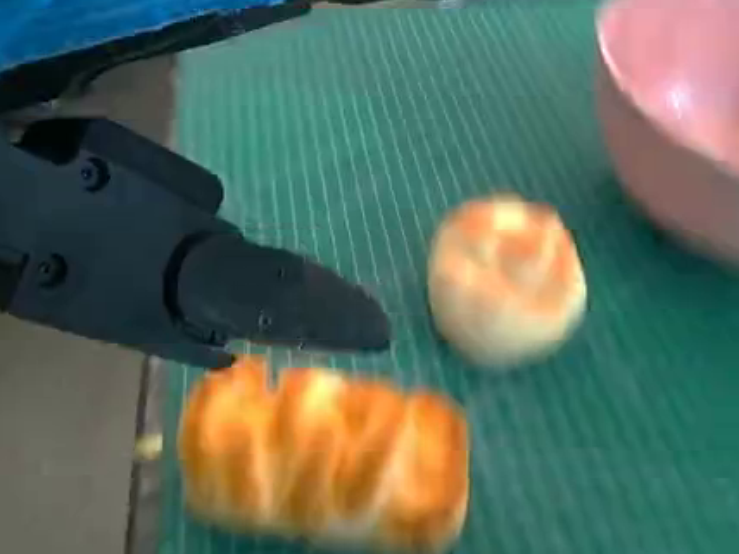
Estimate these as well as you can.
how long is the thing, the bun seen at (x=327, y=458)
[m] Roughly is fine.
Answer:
Approximately 0.11 m.
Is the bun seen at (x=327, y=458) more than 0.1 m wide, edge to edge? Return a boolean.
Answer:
False
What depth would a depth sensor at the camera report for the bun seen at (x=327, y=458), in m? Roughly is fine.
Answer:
Approximately 0.24 m.
